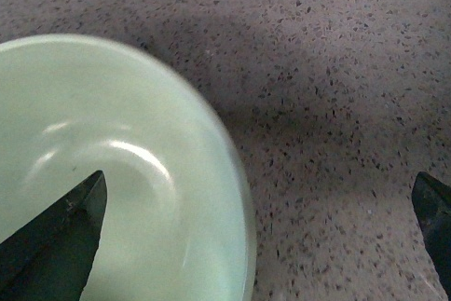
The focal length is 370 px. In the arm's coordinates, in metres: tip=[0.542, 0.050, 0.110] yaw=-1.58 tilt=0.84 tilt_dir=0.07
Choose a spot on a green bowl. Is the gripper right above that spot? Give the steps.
Green bowl: at (33, 114)
Where the gripper would land: (250, 183)
Offset right in the picture ~ -0.089 m
Offset up in the picture ~ 0.029 m
Picture right, in the arm's axes = (cos(yaw), sin(yaw)) = (cos(-1.58), sin(-1.58)) = (-0.009, -1.000)
Picture up, in the arm's axes = (-sin(yaw), cos(yaw)) = (1.000, -0.009)
Move = offset right * picture right + offset up * picture up = -0.089 * (-0.009, -1.000) + 0.029 * (1.000, -0.009) = (0.030, 0.089) m
Goal = tip + move = (0.542, 0.050) + (0.030, 0.089) = (0.572, 0.139) m
Distance to move = sqrt(0.030**2 + 0.089**2) = 0.094 m
Lined up (within 0.02 m)? 0.094 >= 0.02, so no
